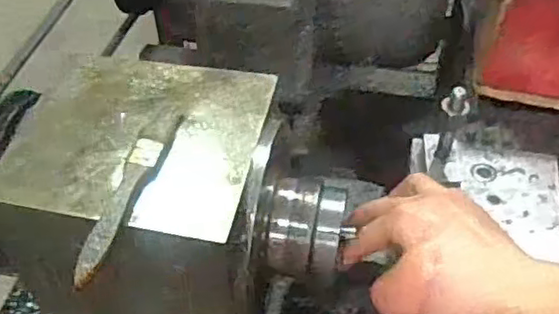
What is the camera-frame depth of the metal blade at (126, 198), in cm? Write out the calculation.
Edge pixels: (173, 110), (75, 287)
True size parallel to the image plane ≈ 13.0 cm
Size in the image = √((173 − 75)² + (287 − 110)²) = 202 px
Focal length ≈ 640 px
Distance from the camera = focal length × true size ÷ size in the image = 640 × 13.0 ÷ 202 = 41.2 cm
